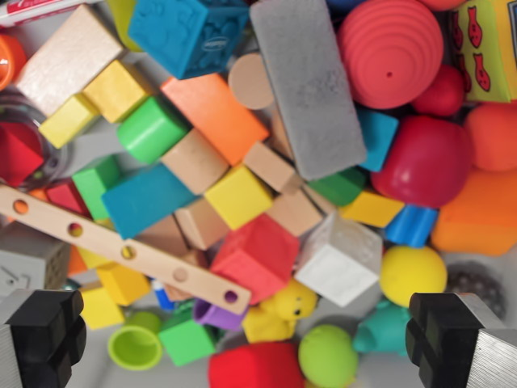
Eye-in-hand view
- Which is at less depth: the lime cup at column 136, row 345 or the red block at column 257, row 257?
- The red block, I think.
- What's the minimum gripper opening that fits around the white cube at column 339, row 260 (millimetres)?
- Just about 77 millimetres.
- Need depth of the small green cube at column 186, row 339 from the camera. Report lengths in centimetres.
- 41.7 centimetres from the camera.
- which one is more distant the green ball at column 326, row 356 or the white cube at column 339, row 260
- That would be the green ball.
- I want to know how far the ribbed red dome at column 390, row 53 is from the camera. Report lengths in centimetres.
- Close to 28.3 centimetres.
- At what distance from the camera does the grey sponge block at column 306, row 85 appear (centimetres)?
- It's 29.2 centimetres away.
